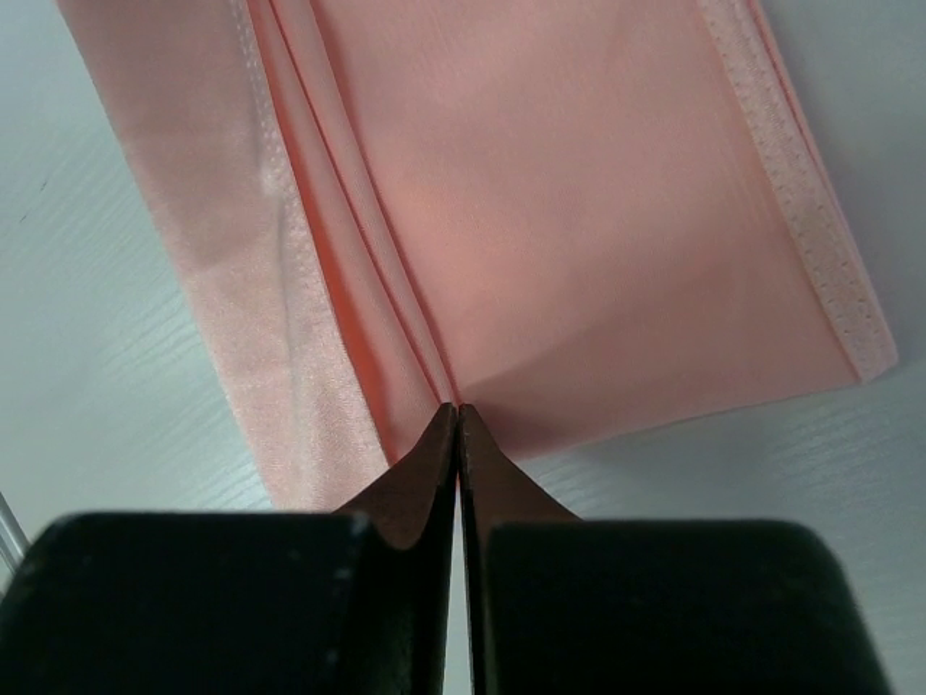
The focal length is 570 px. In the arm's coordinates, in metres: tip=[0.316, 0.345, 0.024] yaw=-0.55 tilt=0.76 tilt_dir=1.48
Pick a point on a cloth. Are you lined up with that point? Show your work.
Cloth: at (554, 216)
Spot straight below the gripper: (467, 405)
Offset right in the picture ~ 0.024 m
Offset up in the picture ~ 0.051 m
Picture right, in the arm's axes = (cos(yaw), sin(yaw)) = (cos(-0.55), sin(-0.55)) = (0.853, -0.523)
Picture up, in the arm's axes = (-sin(yaw), cos(yaw)) = (0.523, 0.853)
Move = offset right * picture right + offset up * picture up = 0.024 * (0.853, -0.523) + 0.051 * (0.523, 0.853) = (0.047, 0.031) m
Target = tip + move = (0.316, 0.345) + (0.047, 0.031) = (0.363, 0.376) m
Length of the move = sqrt(0.047**2 + 0.031**2) = 0.056 m
Lined up (within 0.02 m)? 0.056 >= 0.02, so no
